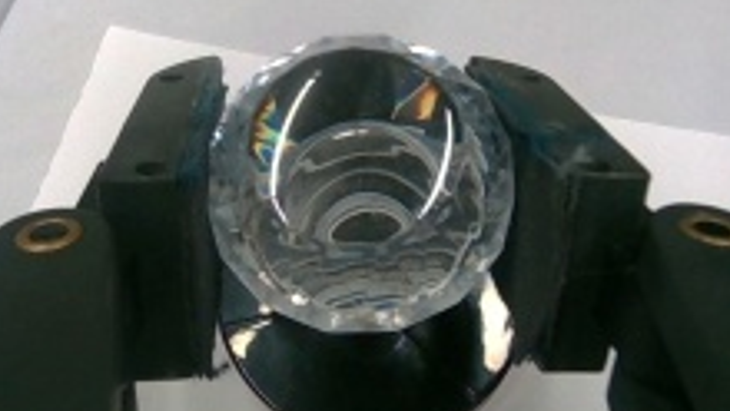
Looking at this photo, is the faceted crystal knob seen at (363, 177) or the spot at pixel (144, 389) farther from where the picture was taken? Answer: the spot at pixel (144, 389)
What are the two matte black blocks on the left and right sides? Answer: Gripper jaws
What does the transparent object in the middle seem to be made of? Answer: Clear glass, crystal or acrylic
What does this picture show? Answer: A clear, faceted round object with a shiny dark round part beneath it sits between two black gripper jaws, above a white sheet on a grey surface.
